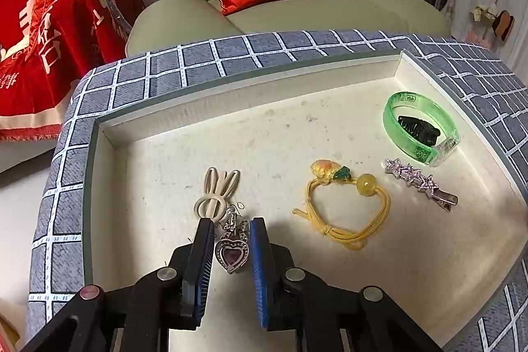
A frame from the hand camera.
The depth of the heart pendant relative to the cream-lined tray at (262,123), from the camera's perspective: closer.
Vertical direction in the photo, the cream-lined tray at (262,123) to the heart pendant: down.
